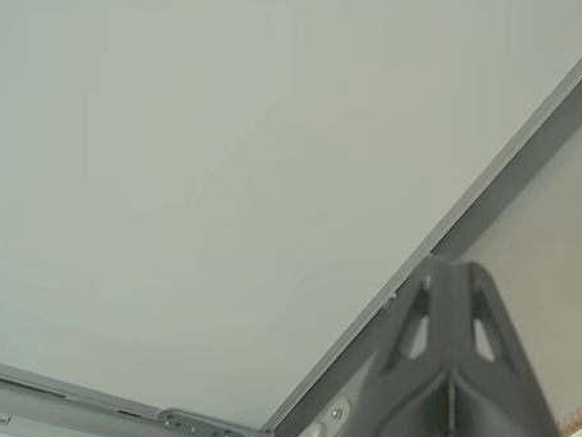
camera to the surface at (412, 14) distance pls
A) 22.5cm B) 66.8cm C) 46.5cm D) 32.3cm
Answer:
B
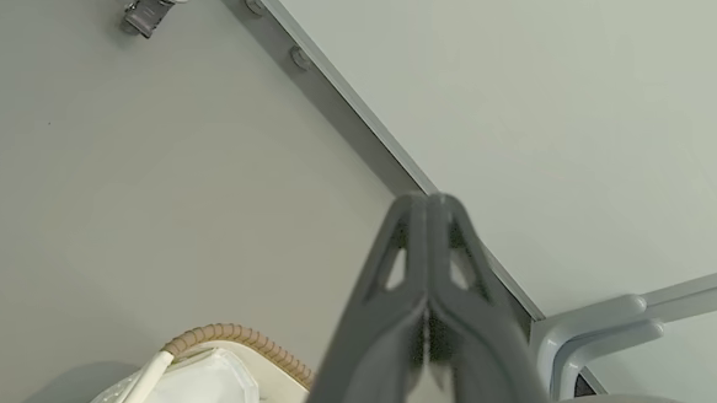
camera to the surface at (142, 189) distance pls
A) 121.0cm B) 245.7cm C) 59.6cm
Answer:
C
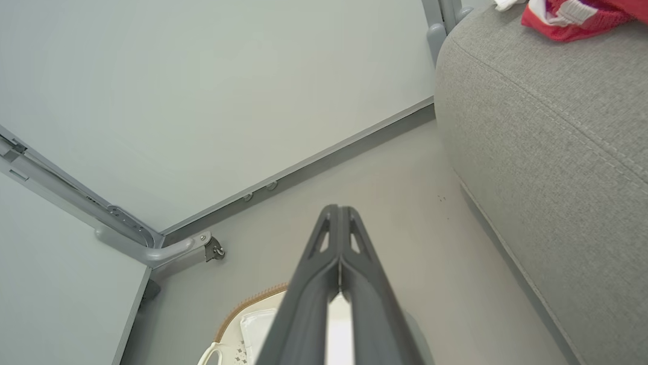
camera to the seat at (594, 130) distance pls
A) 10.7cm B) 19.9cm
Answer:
B
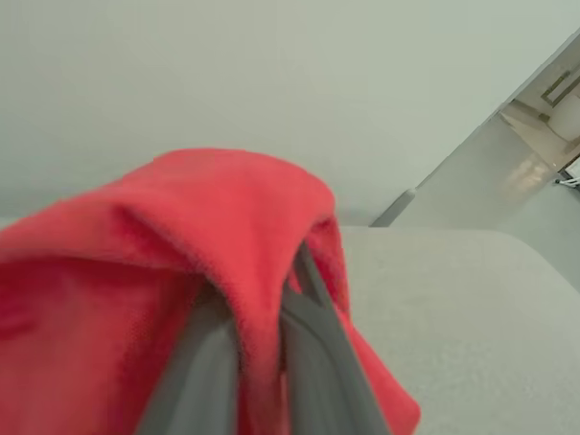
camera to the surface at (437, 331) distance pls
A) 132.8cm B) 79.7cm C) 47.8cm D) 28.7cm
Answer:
C
